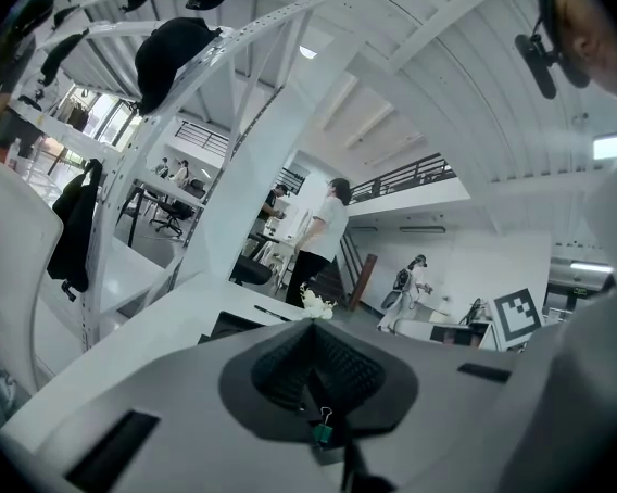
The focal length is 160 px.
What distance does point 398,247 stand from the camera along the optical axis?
4.006 metres

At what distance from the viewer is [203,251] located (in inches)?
24.92

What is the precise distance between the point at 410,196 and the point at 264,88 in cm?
318.9

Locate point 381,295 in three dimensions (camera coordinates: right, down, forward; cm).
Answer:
(184.5, 126.1, 385.9)

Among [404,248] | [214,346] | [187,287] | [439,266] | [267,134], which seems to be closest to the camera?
[214,346]

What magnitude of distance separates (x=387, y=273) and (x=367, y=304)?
0.984m

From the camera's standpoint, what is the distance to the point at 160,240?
6.705 feet

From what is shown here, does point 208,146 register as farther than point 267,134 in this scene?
Yes

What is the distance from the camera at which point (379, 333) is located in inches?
3.31

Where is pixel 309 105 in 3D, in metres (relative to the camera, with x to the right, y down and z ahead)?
(0.004, -0.752, 0.703)

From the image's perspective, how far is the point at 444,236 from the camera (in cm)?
297.2

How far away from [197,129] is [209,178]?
2.040 m

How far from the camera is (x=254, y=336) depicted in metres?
0.082

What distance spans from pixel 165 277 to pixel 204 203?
0.378 metres

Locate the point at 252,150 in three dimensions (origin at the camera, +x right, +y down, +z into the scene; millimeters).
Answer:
(-255, -437, 652)

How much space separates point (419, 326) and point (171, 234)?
139.49 inches

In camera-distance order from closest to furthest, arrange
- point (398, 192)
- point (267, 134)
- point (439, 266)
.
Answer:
point (267, 134)
point (439, 266)
point (398, 192)

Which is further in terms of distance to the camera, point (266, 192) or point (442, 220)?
point (442, 220)

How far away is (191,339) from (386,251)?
15.358 feet

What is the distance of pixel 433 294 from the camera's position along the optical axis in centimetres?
275.4

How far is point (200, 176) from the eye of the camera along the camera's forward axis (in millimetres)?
4384

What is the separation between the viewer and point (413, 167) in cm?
350.2

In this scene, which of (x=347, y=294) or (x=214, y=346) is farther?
(x=347, y=294)
